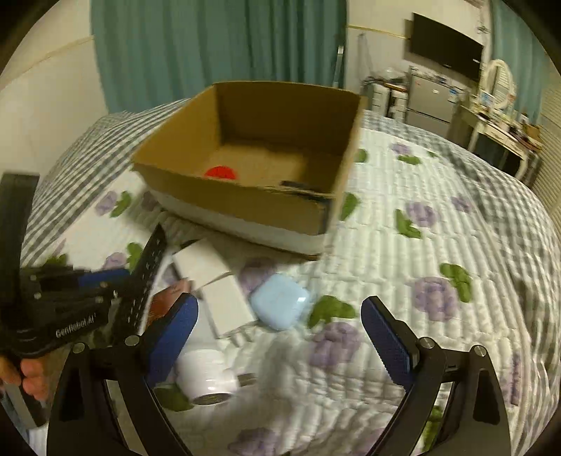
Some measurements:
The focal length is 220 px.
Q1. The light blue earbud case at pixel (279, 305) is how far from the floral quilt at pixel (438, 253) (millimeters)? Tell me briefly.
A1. Around 171 millimeters, point to point.

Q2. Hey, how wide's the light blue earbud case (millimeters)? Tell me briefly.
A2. 51 millimeters or so.

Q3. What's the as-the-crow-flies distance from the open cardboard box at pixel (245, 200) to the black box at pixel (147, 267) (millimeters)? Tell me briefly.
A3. Straight line: 131 millimeters.

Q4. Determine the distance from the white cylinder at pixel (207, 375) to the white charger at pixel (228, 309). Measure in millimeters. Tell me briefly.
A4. My estimate is 74 millimeters.

